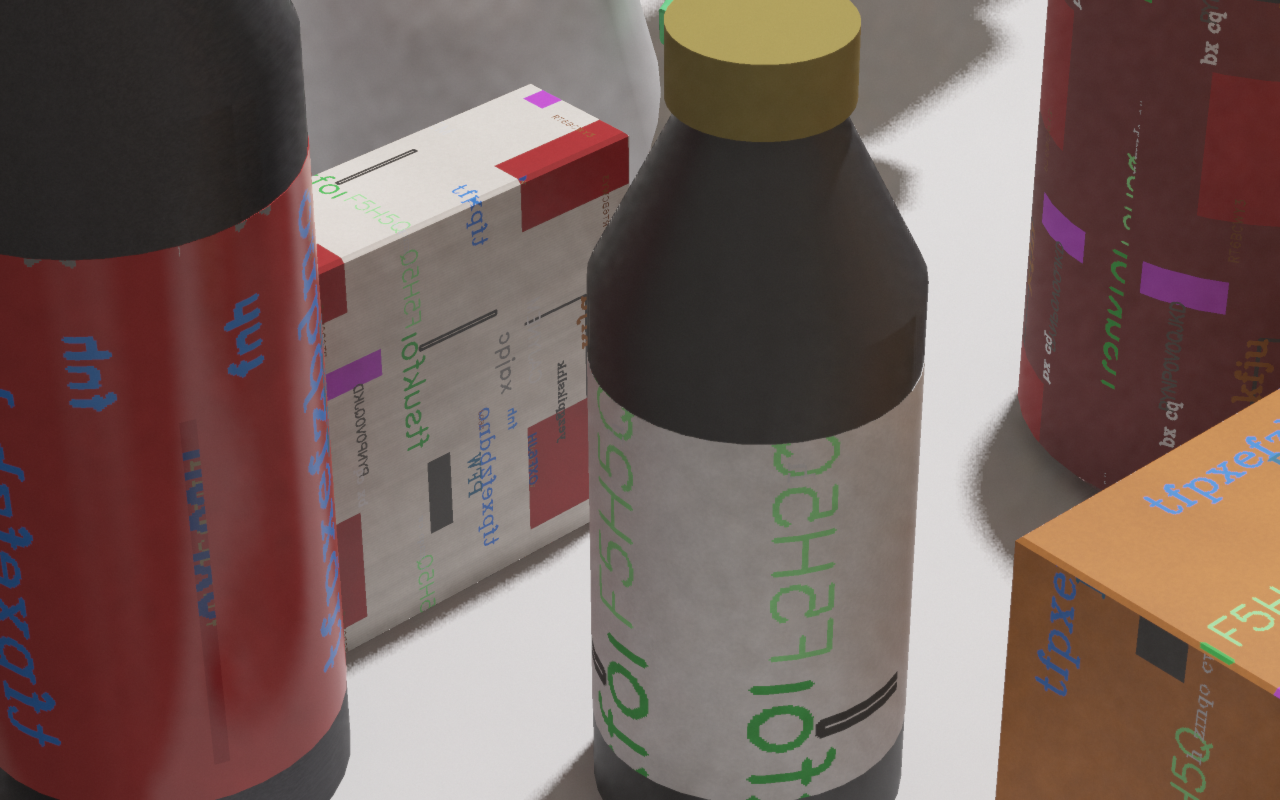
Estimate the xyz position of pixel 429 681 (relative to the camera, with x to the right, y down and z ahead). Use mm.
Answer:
(-39, 52, 574)

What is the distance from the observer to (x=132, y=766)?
0.516 metres

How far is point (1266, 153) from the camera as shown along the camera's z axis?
0.558 m

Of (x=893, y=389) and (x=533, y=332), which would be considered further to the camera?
(x=533, y=332)

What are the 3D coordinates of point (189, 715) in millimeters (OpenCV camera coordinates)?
(-74, 52, 512)

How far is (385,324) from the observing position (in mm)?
550

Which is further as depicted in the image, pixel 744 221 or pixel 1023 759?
pixel 1023 759

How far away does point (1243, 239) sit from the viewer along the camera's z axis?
56.9 cm

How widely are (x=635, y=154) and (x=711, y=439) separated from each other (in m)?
0.207

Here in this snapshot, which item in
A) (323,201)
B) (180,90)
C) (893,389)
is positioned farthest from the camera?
(323,201)

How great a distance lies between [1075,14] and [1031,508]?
0.338 feet

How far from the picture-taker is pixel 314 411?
1.662ft

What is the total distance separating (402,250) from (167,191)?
9.1 cm

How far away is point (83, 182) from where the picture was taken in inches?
17.90

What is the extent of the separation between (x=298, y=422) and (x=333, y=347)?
4.5 cm

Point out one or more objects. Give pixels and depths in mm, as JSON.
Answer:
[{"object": "box", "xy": [460, 346], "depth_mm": 566}]

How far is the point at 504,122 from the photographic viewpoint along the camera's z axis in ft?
1.895

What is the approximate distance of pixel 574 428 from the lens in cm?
59.9
